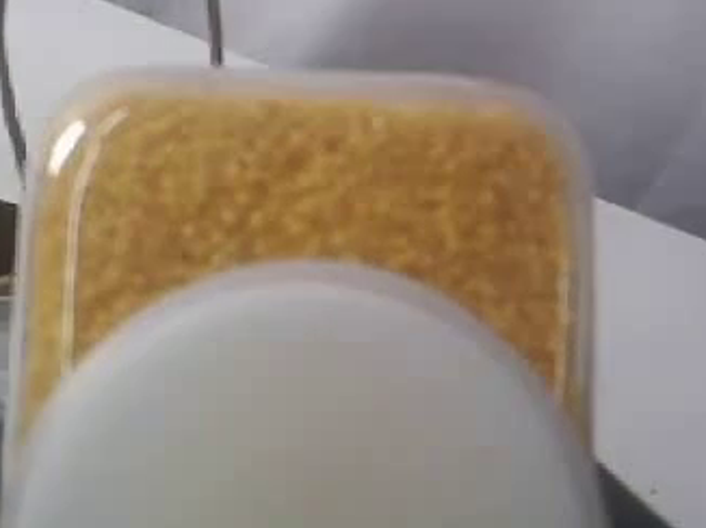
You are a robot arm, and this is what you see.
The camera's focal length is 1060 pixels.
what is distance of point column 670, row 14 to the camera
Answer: Its depth is about 27 inches.
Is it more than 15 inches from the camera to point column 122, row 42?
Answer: yes
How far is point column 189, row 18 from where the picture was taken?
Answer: Its depth is about 33 inches.
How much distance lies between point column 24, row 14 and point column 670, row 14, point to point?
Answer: I get 17 inches.
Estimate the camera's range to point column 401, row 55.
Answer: 31 inches, roughly.
